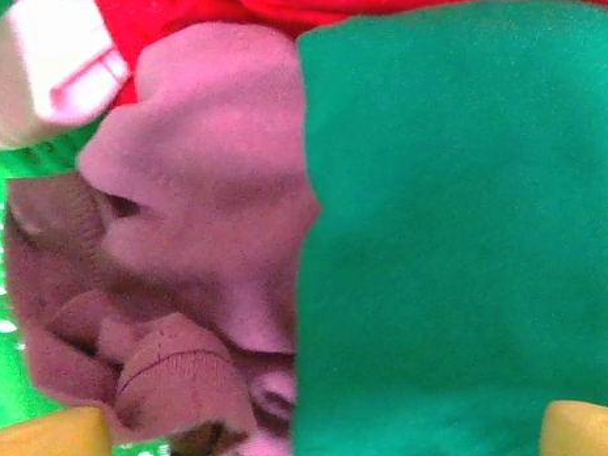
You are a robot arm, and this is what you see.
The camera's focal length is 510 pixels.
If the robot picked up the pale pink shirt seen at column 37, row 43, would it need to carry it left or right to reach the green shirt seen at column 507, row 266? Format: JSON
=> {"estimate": "right"}
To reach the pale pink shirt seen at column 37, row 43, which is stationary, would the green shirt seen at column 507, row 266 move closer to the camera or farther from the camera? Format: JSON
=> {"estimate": "farther"}
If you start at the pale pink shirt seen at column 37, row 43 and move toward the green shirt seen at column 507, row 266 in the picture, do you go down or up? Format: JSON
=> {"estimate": "down"}
